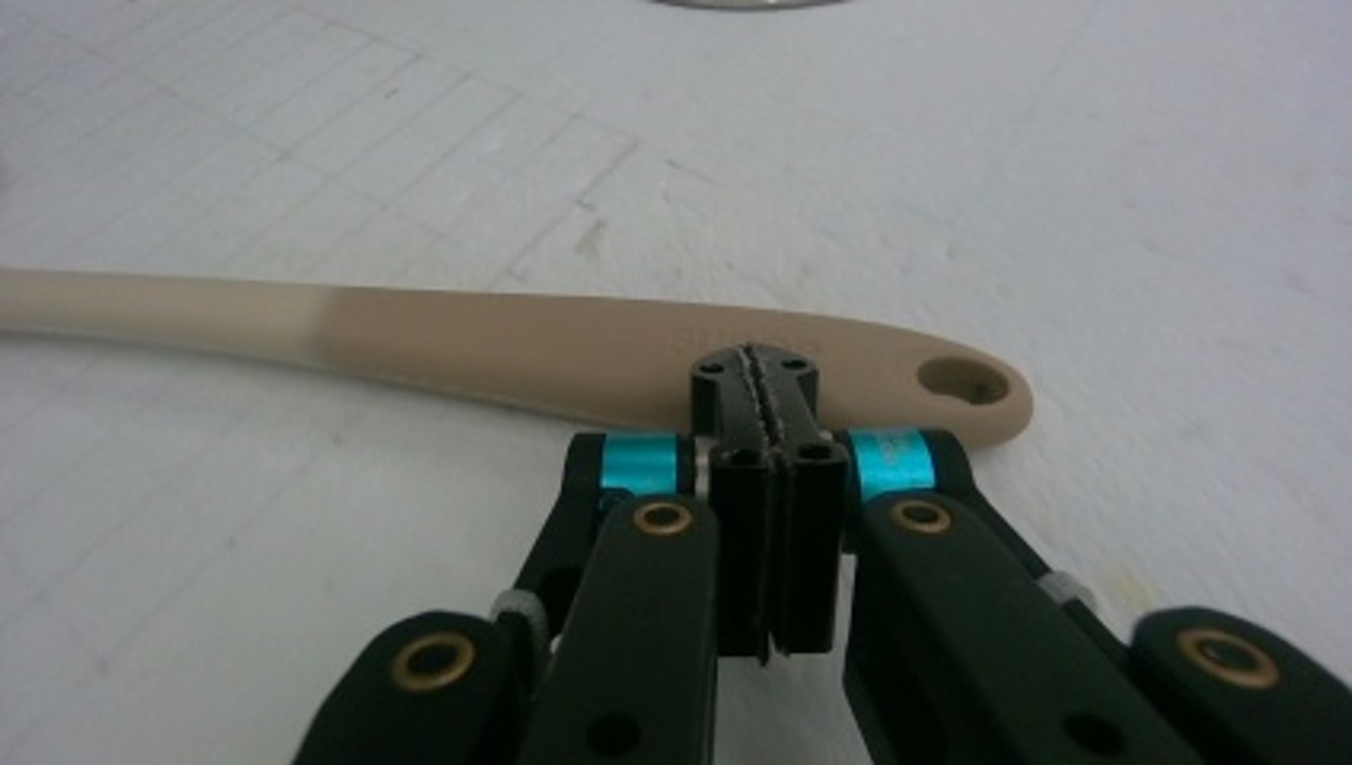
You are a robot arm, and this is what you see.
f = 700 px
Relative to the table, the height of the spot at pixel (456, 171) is 0.0 cm.
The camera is 10.5 cm above the table.
